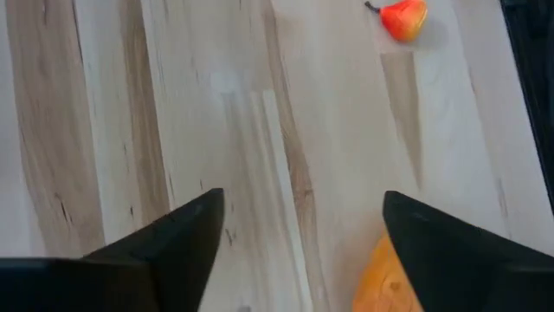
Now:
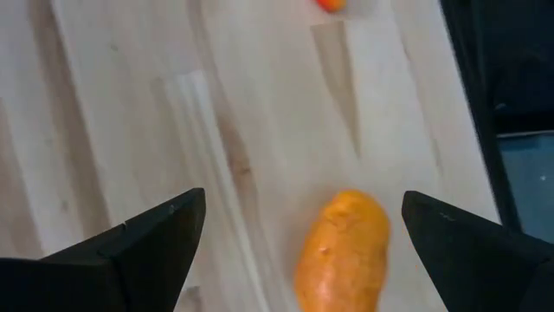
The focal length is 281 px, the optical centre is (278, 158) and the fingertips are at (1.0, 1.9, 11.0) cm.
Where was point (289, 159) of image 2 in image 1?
[351, 184]
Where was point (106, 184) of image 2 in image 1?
[173, 192]
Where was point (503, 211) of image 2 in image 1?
out of view
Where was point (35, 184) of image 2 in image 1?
[107, 187]
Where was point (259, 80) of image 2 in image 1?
[327, 104]
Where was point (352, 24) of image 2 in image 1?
[422, 56]
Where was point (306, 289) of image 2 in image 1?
out of view
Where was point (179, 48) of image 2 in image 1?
[253, 65]
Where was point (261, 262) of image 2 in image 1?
[315, 286]
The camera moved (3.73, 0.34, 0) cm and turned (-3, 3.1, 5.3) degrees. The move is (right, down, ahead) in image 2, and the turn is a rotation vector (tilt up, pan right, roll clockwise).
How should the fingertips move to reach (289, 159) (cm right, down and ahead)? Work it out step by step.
Same point in image 1: (351, 184)
Lens distortion: small
Corrected for the turn = (351, 184) rotated by (3, -3.1, -5.3) degrees = (336, 163)
Disparity in x = 336 - 289 = 47 px
Pixels from centre = 336 - 278 = 58 px
Depth = (focal length * move right - pixels from centre * move ahead) / disparity = (281 * 3.73 - 58 * 0) / 47 = (1048.13 - 0) / 47 = 1048.13 / 47 = 22.3 cm
Right of the camera = (x - centre x) * depth / focal length = (289 - 278) * 22.3 / 281 = 0.9 cm
Down from the camera = (y - centre y) * depth / focal length = (159 - 158) * 22.3 / 281 = 0.1 cm
From the fingertips = (right, down, depth) - fingertips = (0.9, 0.1, 22.3) - (1.0, 1.9, 11.0) = (-0.1, -1.8, 11.3) cm
Would closing now pinch that exact spot? no
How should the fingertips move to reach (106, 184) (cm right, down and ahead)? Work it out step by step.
Same point in image 1: (173, 192)
Lens distortion: small
Corrected for the turn = (173, 192) rotated by (3, -3.1, -5.3) degrees = (159, 188)
Disparity in x = 159 - 106 = 53 px
Pixels from centre = 159 - 278 = -119 px
Depth = (focal length * move right - pixels from centre * move ahead) / disparity = (281 * 3.73 - (-119) * 0) / 53 = (1048.13 - 0) / 53 = 1048.13 / 53 = 19.8 cm
Right of the camera = (x - centre x) * depth / focal length = (106 - 278) * 19.8 / 281 = -12.1 cm
Down from the camera = (y - centre y) * depth / focal length = (184 - 158) * 19.8 / 281 = 1.8 cm
From the fingertips = (right, down, depth) - fingertips = (-12.1, 1.8, 19.8) - (1.0, 1.9, 11.0) = (-13.1, -0.1, 8.8) cm
Would closing now pinch that exact spot? no
